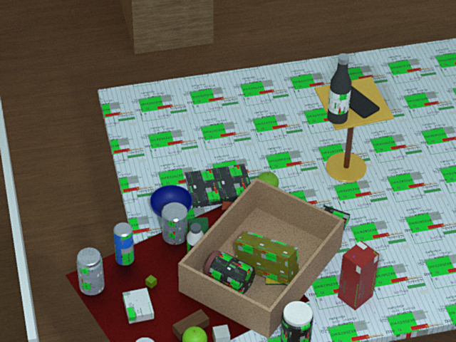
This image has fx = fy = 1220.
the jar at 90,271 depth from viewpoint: 3.36 m
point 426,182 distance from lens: 3.77 m
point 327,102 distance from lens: 3.60 m
